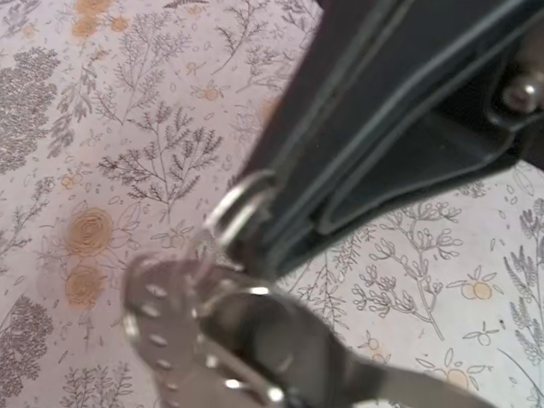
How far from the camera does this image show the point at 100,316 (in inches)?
13.54

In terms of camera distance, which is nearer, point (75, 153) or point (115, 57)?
point (75, 153)

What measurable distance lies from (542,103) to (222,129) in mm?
330

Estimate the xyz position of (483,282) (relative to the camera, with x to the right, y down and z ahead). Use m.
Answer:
(0.130, 0.045, 0.352)

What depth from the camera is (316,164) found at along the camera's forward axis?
0.256ft

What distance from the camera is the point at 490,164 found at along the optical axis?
121 millimetres

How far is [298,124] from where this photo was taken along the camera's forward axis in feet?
0.260

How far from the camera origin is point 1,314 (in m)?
0.346

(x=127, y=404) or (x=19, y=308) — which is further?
(x=19, y=308)

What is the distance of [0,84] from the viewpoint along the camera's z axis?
0.464 m

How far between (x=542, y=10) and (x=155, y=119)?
384mm

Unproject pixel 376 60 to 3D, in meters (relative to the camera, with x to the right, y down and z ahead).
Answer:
(0.015, -0.021, 0.078)

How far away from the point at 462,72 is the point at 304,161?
0.091 feet

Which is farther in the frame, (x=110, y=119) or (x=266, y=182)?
(x=110, y=119)

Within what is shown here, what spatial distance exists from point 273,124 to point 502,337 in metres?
0.300

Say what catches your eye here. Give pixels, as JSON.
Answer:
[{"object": "keyring", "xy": [274, 400]}]

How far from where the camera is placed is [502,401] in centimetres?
31.8

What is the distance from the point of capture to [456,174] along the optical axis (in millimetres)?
113
